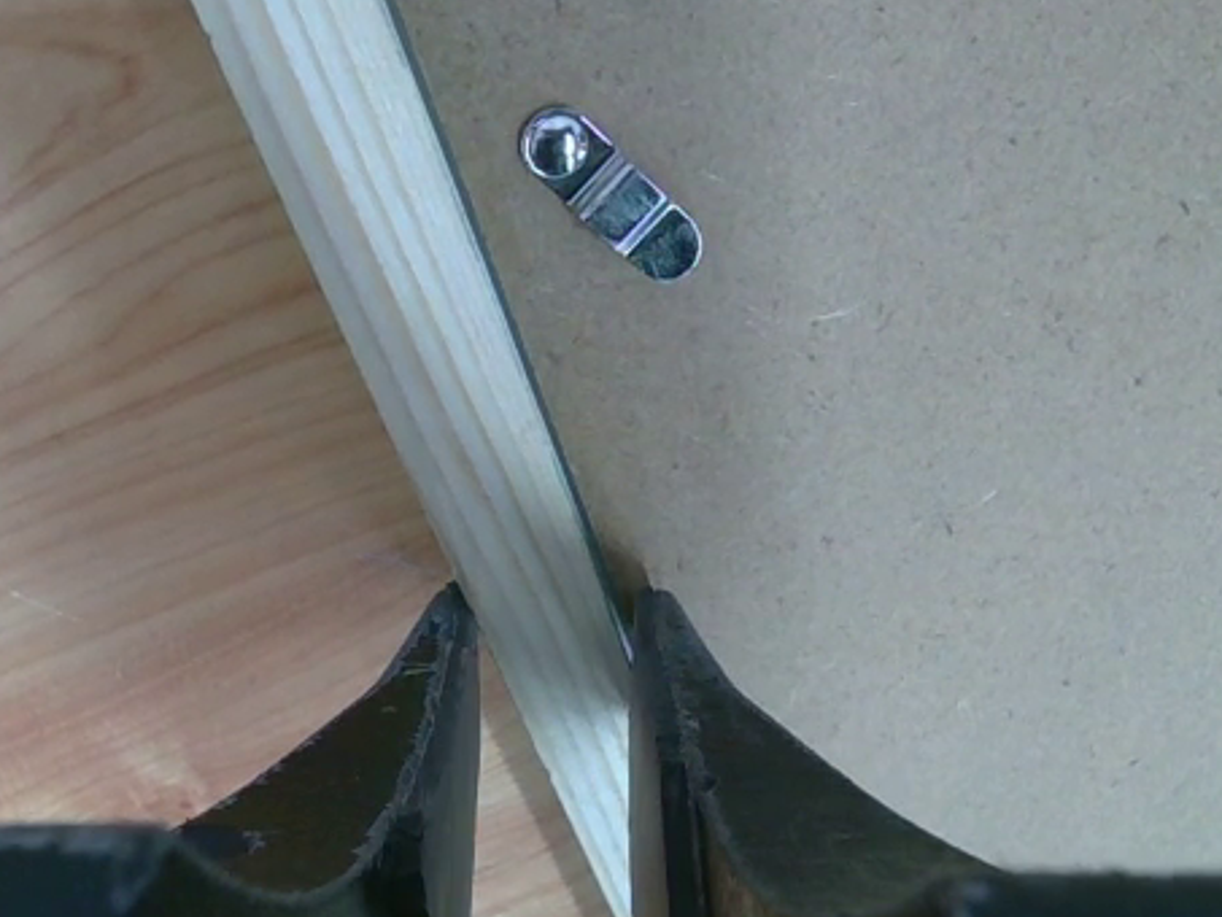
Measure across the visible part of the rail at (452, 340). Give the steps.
Real size ≈ 1.6 cm
Edges: (368, 380), (505, 317)
Size in pixels = √((505 - 368)² + (380 - 317)²) = 151 px
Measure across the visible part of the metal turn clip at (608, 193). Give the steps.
Real size ≈ 2.5 cm
Edges: (531, 118), (689, 272)
Size in pixels = √((689 - 531)² + (272 - 118)²) = 221 px
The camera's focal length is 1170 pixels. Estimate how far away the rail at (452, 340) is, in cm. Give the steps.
Distance = focal length · real size / size in pixels = 1170 · 1.6 / 151 = 12.4 cm
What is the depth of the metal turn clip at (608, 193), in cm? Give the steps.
Distance = focal length · real size / size in pixels = 1170 · 2.5 / 221 = 13.2 cm
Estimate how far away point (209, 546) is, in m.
0.14
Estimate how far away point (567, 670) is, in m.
0.15
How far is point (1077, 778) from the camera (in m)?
0.20
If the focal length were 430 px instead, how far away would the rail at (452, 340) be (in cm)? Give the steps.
Distance = focal length · real size / size in pixels = 430 · 1.6 / 151 = 4.6 cm
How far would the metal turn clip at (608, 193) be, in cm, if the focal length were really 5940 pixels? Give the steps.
Distance = focal length · real size / size in pixels = 5940 · 2.5 / 221 = 67.2 cm
